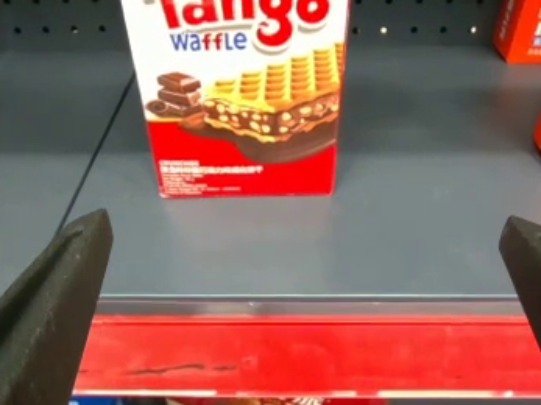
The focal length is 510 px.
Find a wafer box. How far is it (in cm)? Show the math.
Position in the image: (237, 73)
Edges: (137, 81), (342, 81)
Apparent span = 342 - 137 = 205 px
Physical span: about 10.1 cm
Depth = focal length * physical span / apparent span = 510 * 10.1 / 205 = 25.1 cm
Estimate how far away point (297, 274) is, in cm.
24.6
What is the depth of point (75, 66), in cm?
42.0
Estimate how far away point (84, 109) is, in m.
0.36
